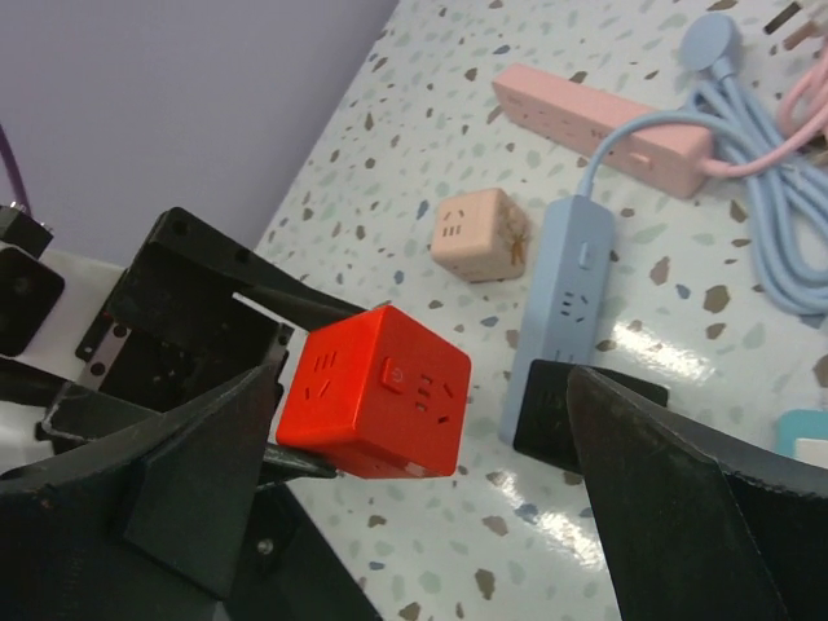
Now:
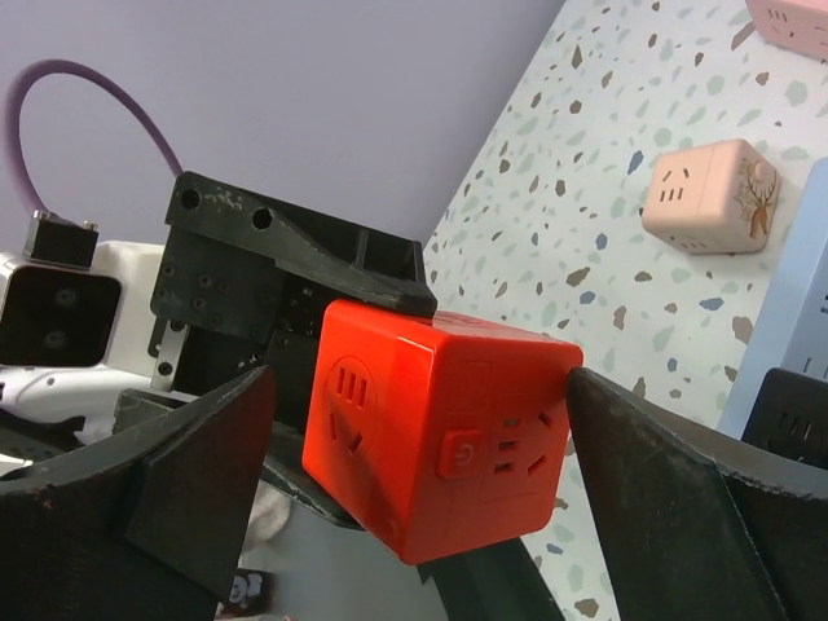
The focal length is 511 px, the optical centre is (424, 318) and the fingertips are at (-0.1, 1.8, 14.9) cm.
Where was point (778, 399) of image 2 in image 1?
[540, 382]
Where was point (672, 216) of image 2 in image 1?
[453, 248]
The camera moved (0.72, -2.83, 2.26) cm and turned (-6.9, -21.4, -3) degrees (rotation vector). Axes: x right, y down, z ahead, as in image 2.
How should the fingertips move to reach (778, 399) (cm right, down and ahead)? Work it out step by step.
Match in image 1: (540, 382)
Lens distortion: small
Without the rotation = (540, 382) rotated by (6.9, 21.4, 3) degrees = (766, 338)
Shift in y = 338 - 399 = -61 px
Pixels from centre = 338 - 318 = 20 px
Depth = (focal length × move down - pixels from centre × move ahead) / shift = (511 × (-2.83) - 20 × 2.26) / (-61) = (-1446.13 - 45.2) / (-61) = -1491.33 / (-61) = 24.4 cm
Right of the camera ≈ 17.2 cm
Down from the camera ≈ 3.9 cm
From the fingertips = (right, down, depth) - fingertips = (17.2, 3.9, 24.4) - (-0.1, 1.8, 14.9) = (17.3, 2.1, 9.5) cm
If I closed now, would that point be between the fingertips? no
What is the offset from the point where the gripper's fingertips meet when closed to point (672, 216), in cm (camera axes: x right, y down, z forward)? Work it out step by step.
Match in image 1: (453, 248)
Lens distortion: small
Without the rotation = (453, 248) rotated by (6.9, 21.4, 3) degrees = (668, 180)
Shift in y = 180 - 216 = -36 px
Pixels from centre = 180 - 318 = -138 px
Depth = (focal length × move down - pixels from centre × move ahead) / shift = (511 × (-2.83) - (-138) × 2.26) / (-36) = (-1446.13 - (-311.88)) / (-36) = -1134.25 / (-36) = 31.5 cm
Right of the camera = (x - centre x) × depth / focal length = (672 - 424) × 31.5 / 511 = 15.3 cm
Down from the camera = (y - centre y) × depth / focal length = (216 - 318) × 31.5 / 511 = -6.3 cm
From the fingertips = (right, down, depth) - fingertips = (15.3, -6.3, 31.5) - (-0.1, 1.8, 14.9) = (15.4, -8.1, 16.6) cm
If I closed now, would that point be between the fingertips? no
